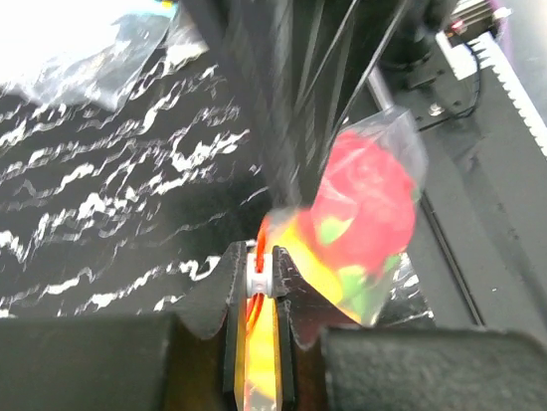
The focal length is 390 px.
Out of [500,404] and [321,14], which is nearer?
[500,404]

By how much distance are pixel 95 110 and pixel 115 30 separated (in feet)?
0.370

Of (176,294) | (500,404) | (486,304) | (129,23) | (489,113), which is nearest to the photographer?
(500,404)

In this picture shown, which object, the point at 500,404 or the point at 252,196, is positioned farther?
the point at 252,196

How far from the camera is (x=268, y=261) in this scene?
13.3 centimetres

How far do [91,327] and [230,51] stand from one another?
0.090 metres

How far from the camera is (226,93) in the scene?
19.30 inches

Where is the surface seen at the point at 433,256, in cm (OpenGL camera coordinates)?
(16.1, -5.1, -39.3)

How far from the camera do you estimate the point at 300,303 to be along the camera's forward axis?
9.1cm

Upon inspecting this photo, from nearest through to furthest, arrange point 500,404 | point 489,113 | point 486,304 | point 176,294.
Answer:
point 500,404, point 486,304, point 489,113, point 176,294

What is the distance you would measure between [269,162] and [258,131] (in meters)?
0.012

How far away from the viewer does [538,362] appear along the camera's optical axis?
0.108 feet

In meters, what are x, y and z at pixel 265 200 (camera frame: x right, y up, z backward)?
(-0.010, 0.006, -0.449)

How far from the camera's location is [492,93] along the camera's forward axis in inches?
15.82

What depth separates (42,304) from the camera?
0.499m

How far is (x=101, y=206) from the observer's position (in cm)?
50.5

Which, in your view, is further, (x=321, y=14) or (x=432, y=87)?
(x=432, y=87)

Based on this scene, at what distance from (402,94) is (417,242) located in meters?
0.162

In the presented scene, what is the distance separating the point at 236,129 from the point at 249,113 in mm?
364

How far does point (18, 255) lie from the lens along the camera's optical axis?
0.526 metres

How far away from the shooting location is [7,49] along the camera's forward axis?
24.30 inches

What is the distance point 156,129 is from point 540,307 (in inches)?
18.40

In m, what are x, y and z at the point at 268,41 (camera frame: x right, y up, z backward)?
(-0.001, 0.042, -0.099)
